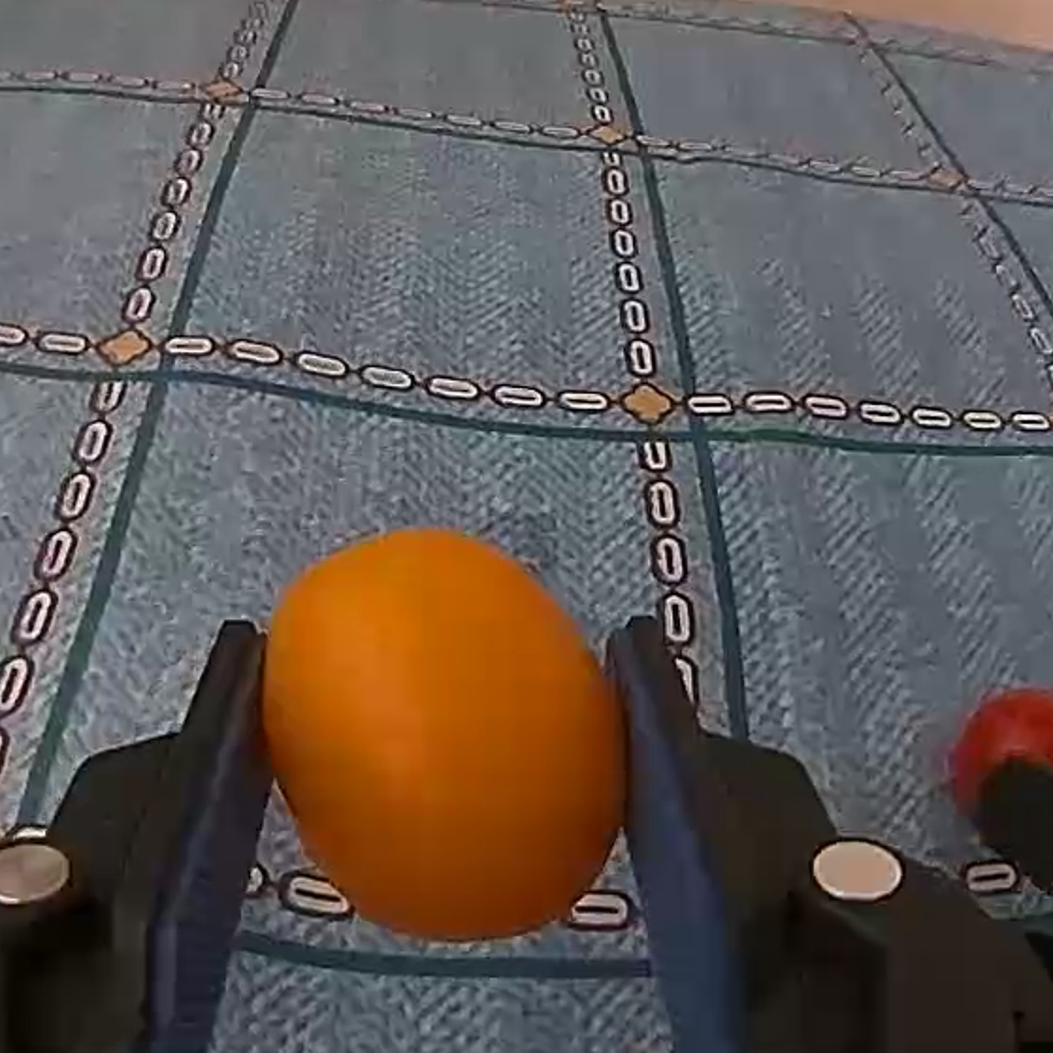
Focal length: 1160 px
Operator: Is it accurate to tell a viewer of this photo that the orange fruit seen at (x=447, y=748) sits on the right side of the small red tomato seen at (x=1021, y=724)?
Robot: no
Operator: In a horizontally flipped copy of this photo, which side would the orange fruit seen at (x=447, y=748) be on compared with the small red tomato seen at (x=1021, y=724), right or left?
Robot: right
Operator: Of the statements the orange fruit seen at (x=447, y=748) is nearer or the small red tomato seen at (x=1021, y=724) is nearer, regarding closeness to the lens, which one holds?
Robot: the orange fruit is nearer
